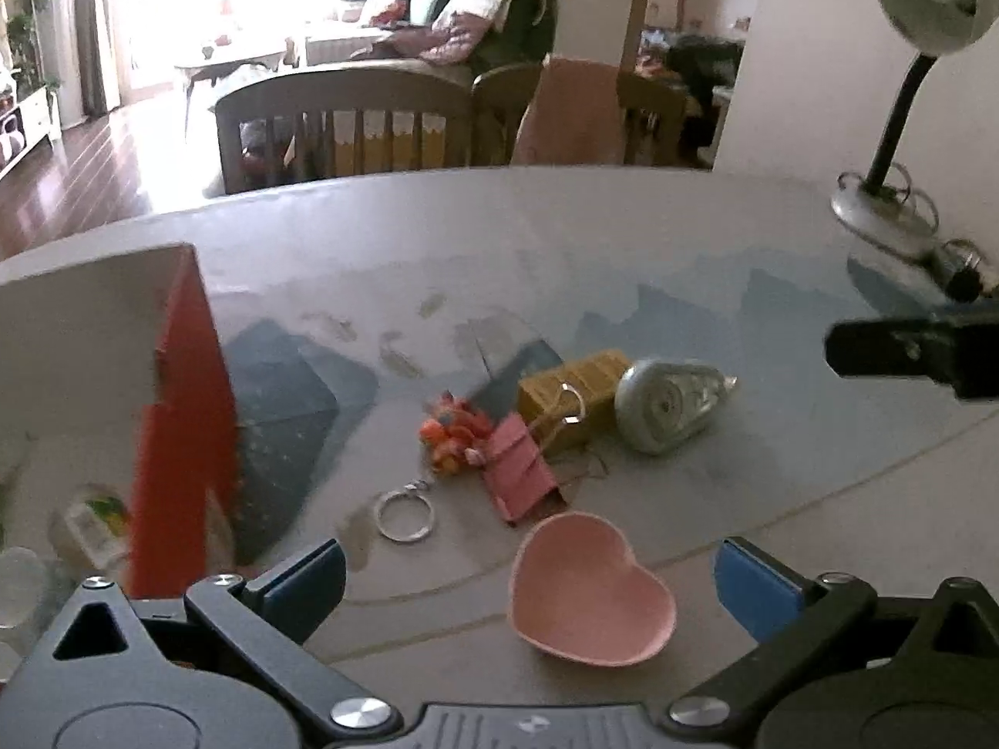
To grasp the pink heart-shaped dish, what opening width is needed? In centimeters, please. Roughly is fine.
7

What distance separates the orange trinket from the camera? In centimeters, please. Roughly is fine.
30

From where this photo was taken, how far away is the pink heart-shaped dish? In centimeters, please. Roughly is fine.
24

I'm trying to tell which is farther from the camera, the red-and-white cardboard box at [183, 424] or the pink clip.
pink clip

